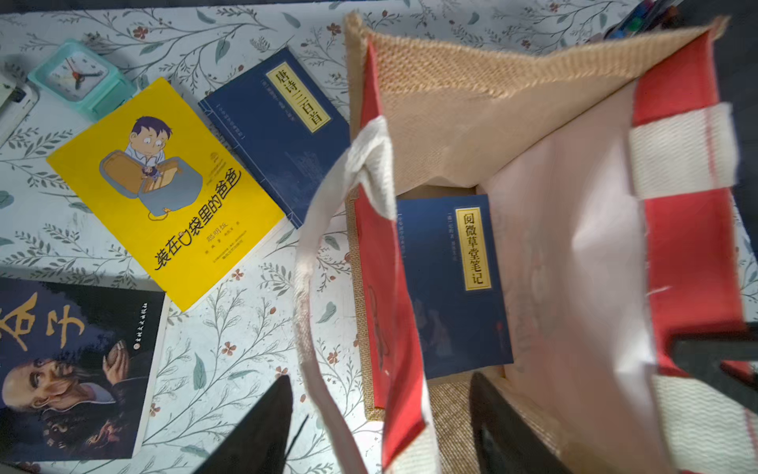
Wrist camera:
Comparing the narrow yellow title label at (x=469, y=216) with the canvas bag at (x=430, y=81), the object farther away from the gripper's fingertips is the narrow yellow title label.
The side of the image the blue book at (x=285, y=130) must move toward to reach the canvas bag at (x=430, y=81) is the right.
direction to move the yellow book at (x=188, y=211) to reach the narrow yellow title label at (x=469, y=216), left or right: right
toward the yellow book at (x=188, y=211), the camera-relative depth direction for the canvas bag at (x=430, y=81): farther
